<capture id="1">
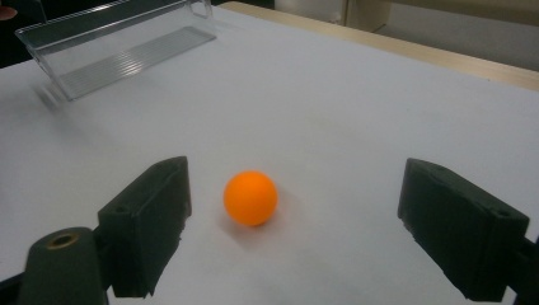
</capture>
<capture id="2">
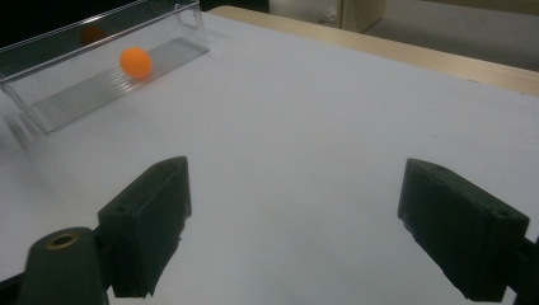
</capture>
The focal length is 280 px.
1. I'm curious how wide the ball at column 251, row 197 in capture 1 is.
approx. 38 mm
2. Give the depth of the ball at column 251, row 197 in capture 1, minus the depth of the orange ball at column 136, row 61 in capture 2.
-174 mm
